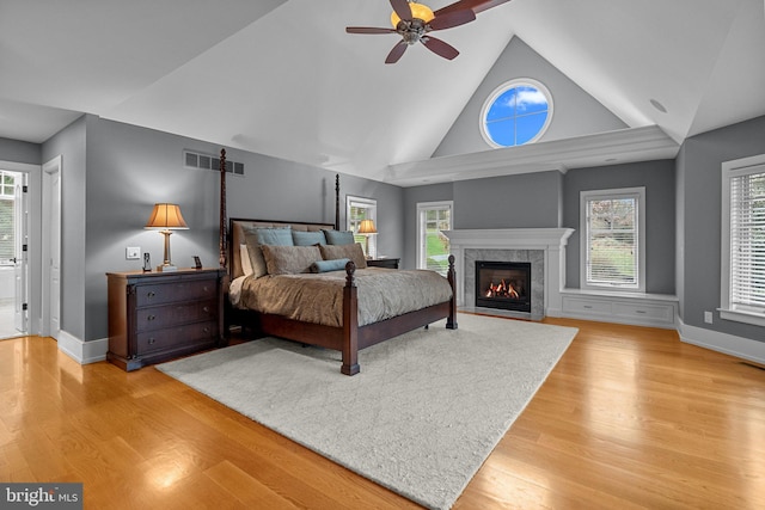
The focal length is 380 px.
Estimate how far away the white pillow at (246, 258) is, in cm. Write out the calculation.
Opposite edges: (240, 244), (248, 276)
Actual size ~ 41.6 cm
Size in the image = sqrt((248 - 240)**2 + (276 - 244)**2) = 33 px
Distance = focal length * actual size / size in the image = 380 * 41.6 / 33 = 479.0 cm
